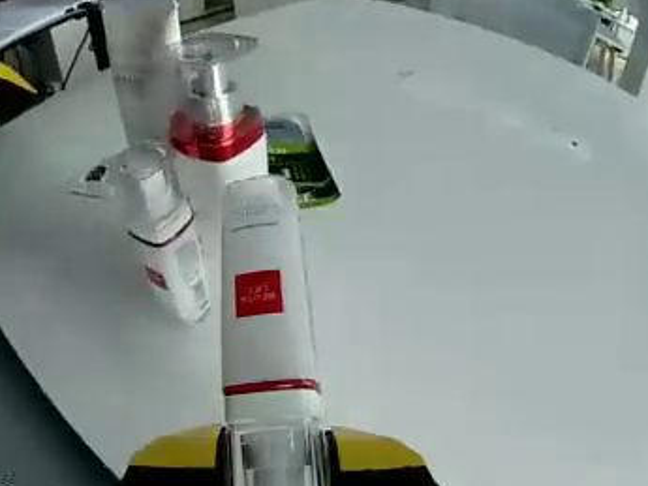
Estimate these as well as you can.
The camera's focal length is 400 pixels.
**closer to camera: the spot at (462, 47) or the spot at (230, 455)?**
It looks like the spot at (230, 455) is nearer.

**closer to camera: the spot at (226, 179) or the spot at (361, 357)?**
It looks like the spot at (226, 179) is nearer.

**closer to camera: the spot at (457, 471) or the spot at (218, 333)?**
It looks like the spot at (457, 471) is nearer.

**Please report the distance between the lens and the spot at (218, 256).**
0.216 metres or so.

